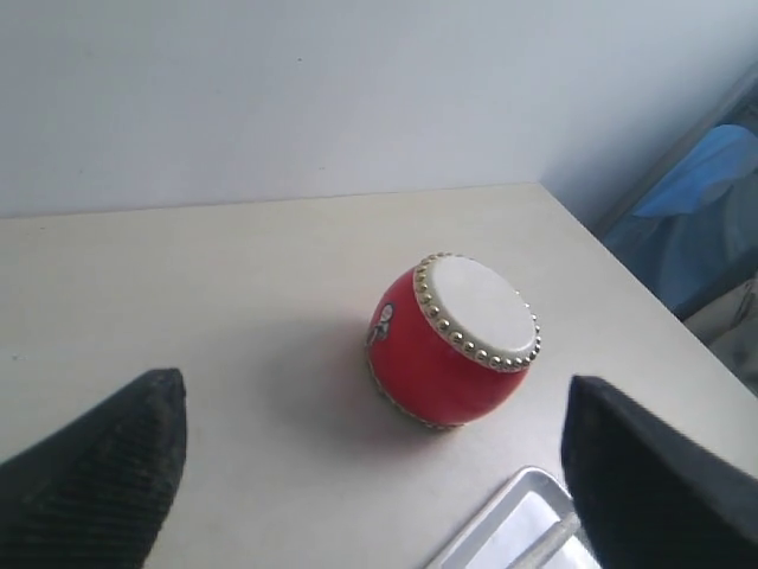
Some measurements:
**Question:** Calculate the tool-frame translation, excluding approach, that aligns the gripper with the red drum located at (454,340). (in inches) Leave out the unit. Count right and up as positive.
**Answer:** 2.2, -5.5

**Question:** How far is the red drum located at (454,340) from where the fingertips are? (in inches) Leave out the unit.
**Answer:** 12.7

